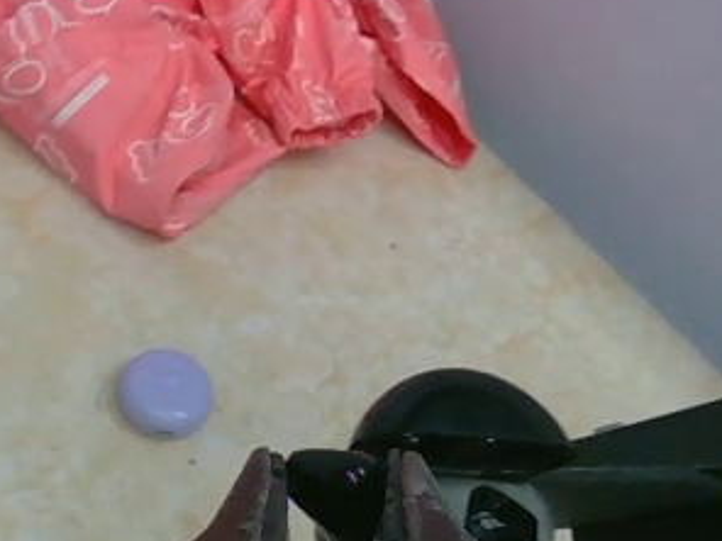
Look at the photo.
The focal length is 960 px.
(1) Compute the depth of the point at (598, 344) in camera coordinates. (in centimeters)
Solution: 68.4 centimeters
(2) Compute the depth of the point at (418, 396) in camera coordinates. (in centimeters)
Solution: 18.0 centimeters
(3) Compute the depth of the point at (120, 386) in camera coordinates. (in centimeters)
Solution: 48.3 centimeters
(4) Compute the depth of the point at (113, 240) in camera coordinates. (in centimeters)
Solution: 55.9 centimeters
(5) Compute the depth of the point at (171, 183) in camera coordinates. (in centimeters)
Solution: 54.5 centimeters
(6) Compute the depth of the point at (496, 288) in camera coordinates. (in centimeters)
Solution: 67.7 centimeters
